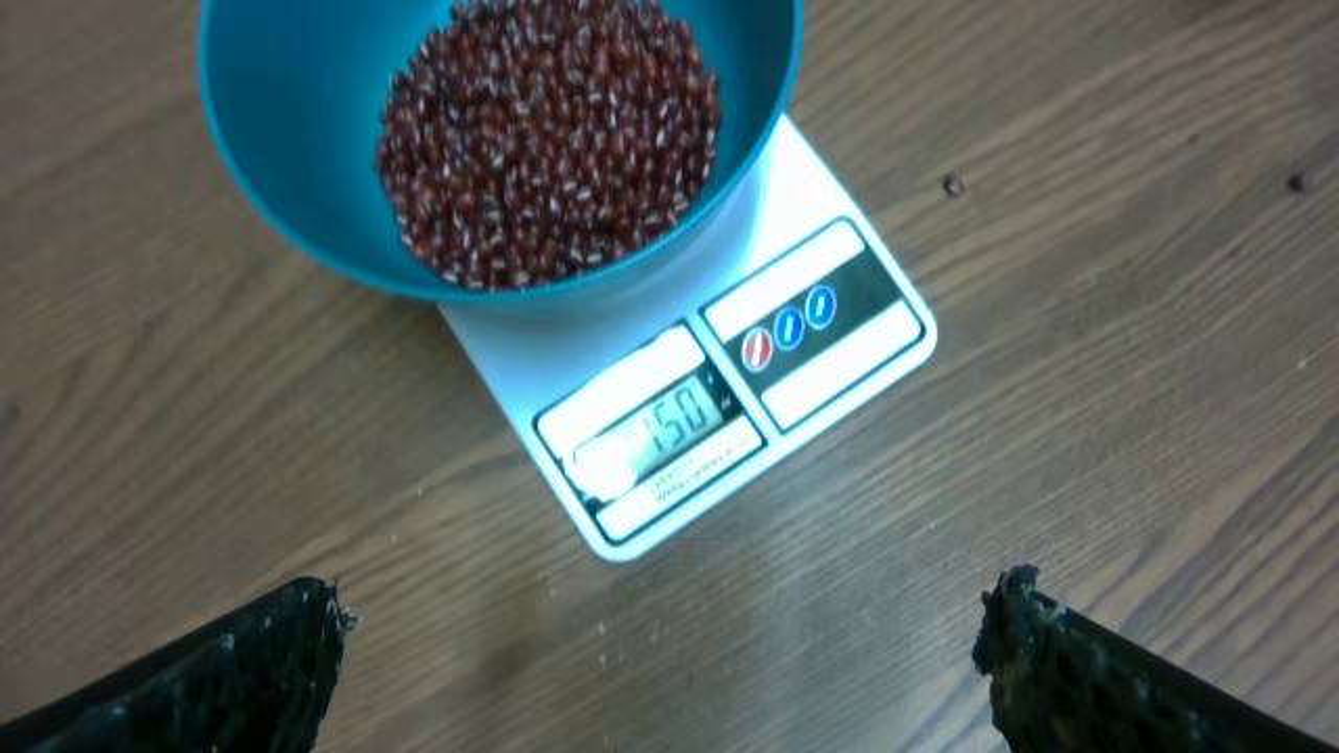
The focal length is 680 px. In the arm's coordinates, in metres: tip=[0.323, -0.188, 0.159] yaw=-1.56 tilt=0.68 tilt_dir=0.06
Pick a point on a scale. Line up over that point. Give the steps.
Scale: pixel (662, 388)
Going straight down, the gripper lands at: (685, 567)
Offset right in the image ≈ -0.008 m
Offset up in the image ≈ 0.064 m
Image right, in the arm's axes = (cos(yaw), sin(yaw)) = (cos(-1.56), sin(-1.56)) = (0.011, -1.000)
Image up, in the arm's axes = (-sin(yaw), cos(yaw)) = (1.000, 0.011)
Move = offset right × image right + offset up × image up = -0.008 × (0.011, -1.000) + 0.064 × (1.000, 0.011) = (0.064, 0.009) m
Goal = tip + move = (0.323, -0.188) + (0.064, 0.009) = (0.387, -0.179) m
Distance to move = √(0.064² + 0.009²) = 0.065 m
Lined up already (within 0.02 m)? 0.065 ≥ 0.02, so no
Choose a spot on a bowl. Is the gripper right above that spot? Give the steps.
Bowl: pixel (300, 55)
Going straight down, the gripper lands at: (685, 567)
Offset right in the image ≈ -0.121 m
Offset up in the image ≈ 0.158 m
Image right, in the arm's axes = (cos(yaw), sin(yaw)) = (cos(-1.56), sin(-1.56)) = (0.011, -1.000)
Image up, in the arm's axes = (-sin(yaw), cos(yaw)) = (1.000, 0.011)
Move = offset right × image right + offset up × image up = -0.121 × (0.011, -1.000) + 0.158 × (1.000, 0.011) = (0.157, 0.123) m
Goal = tip + move = (0.323, -0.188) + (0.157, 0.123) = (0.480, -0.065) m
Distance to move = √(0.157² + 0.123²) = 0.199 m
Lined up (within 0.02 m)? 0.199 ≥ 0.02, so no
